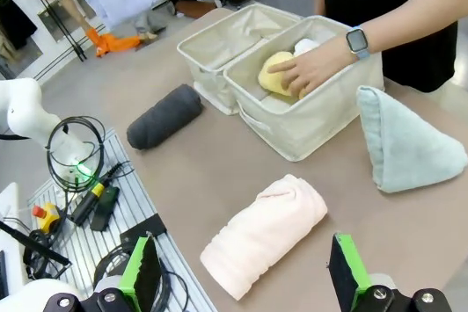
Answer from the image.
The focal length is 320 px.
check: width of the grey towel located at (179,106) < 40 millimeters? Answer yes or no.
No
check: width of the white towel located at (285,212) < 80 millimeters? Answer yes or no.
No
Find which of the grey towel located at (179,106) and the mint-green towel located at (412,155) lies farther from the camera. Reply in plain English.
The grey towel is more distant.
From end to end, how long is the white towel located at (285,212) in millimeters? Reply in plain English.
It's 215 millimeters long.
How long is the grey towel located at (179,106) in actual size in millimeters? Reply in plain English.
Approximately 212 millimeters.
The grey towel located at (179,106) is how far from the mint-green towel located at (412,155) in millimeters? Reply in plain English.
The distance is about 541 millimeters.
